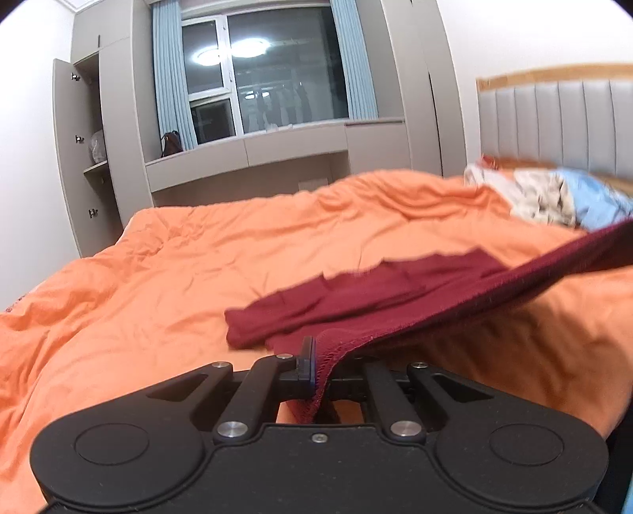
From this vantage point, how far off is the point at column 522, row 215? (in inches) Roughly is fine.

Roughly 31 inches

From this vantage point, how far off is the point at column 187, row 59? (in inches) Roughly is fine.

Roughly 75 inches

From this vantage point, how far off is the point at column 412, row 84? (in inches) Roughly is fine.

Roughly 71 inches

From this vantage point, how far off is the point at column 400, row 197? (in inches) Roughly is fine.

Roughly 42 inches

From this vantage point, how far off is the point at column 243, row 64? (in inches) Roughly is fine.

Roughly 84 inches

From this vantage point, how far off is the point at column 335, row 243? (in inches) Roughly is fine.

Roughly 33 inches

